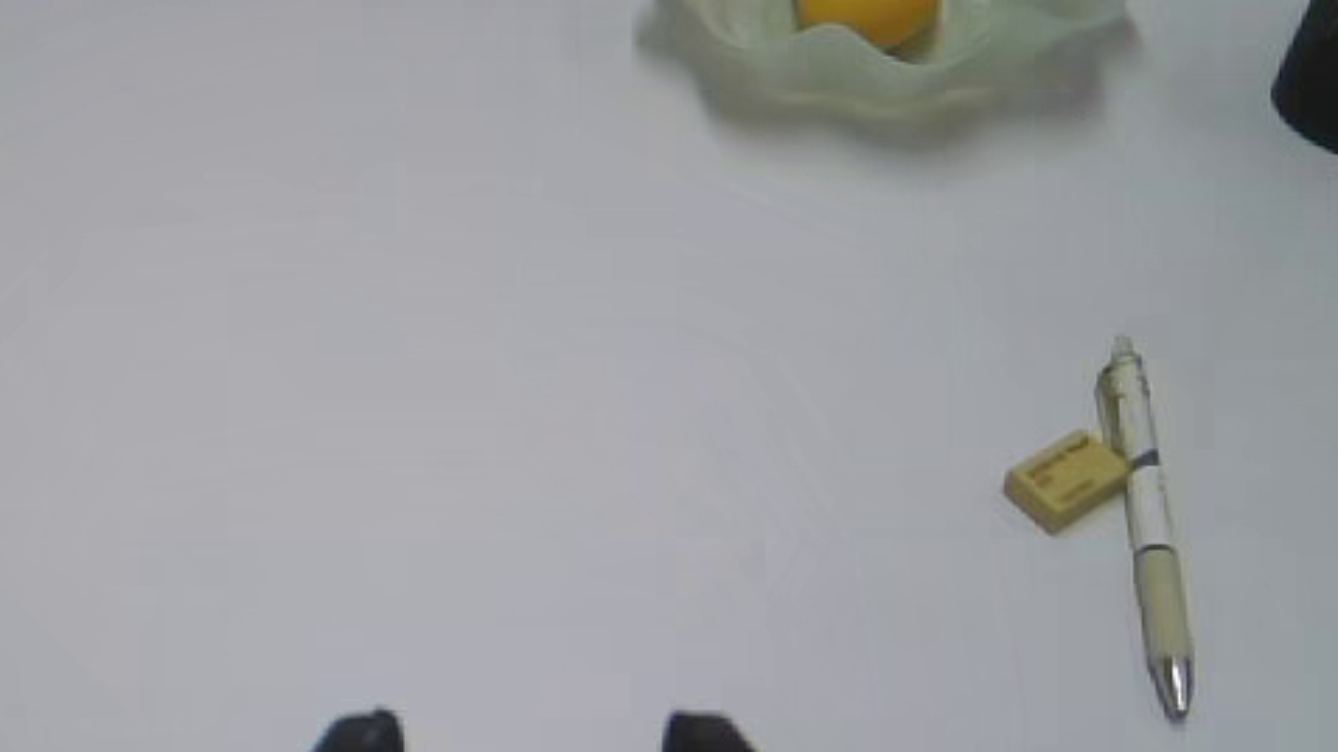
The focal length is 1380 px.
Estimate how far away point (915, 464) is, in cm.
44.8
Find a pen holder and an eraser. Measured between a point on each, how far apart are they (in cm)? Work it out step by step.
Pen holder: at (1333, 85), depth ≈ 53.3 cm
Eraser: at (1072, 478), depth ≈ 42.8 cm
Difference across the image ≈ 20.5 cm
Depth difference = 53.3 - 42.8 = 10.5 cm
Distance = √(difference across the image² + depth difference²) = √(20.5² + 10.5²) = 23.0 cm
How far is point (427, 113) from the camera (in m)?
0.586
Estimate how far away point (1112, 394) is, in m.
0.455
